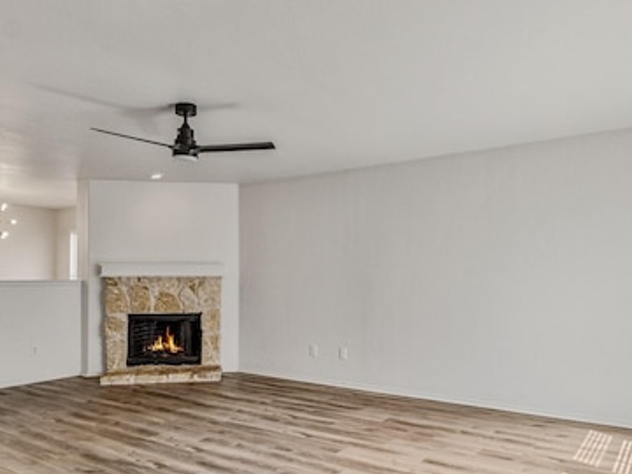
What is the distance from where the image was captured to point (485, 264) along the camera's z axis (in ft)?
17.3

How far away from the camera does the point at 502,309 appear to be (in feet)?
16.8

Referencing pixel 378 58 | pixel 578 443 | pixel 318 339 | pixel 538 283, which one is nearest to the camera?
pixel 378 58

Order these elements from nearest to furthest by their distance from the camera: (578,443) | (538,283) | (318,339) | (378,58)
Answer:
(378,58)
(578,443)
(538,283)
(318,339)

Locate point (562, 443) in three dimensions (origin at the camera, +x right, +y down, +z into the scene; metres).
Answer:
(1.90, 1.60, 4.03)

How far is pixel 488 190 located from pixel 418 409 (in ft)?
7.34

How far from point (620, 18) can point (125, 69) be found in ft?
8.84

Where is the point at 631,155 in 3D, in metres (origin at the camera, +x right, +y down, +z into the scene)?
(2.62, -0.66, 4.60)

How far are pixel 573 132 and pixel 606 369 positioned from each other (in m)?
2.05

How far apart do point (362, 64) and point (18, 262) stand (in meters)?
8.89

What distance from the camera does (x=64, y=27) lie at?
2.79 m

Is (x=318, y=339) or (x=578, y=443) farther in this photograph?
(x=318, y=339)

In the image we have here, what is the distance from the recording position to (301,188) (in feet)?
22.0

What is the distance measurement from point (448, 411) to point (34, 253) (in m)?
8.44

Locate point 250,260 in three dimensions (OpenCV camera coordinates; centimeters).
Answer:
(-88, 34, 712)

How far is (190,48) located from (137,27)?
12.9 inches

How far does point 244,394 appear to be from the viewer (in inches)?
225

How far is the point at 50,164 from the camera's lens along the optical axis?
6.02 m

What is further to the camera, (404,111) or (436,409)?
(436,409)

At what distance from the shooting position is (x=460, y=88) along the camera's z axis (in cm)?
371

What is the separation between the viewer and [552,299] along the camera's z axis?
16.0ft

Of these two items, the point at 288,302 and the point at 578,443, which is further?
the point at 288,302

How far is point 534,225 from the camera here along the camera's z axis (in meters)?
5.03
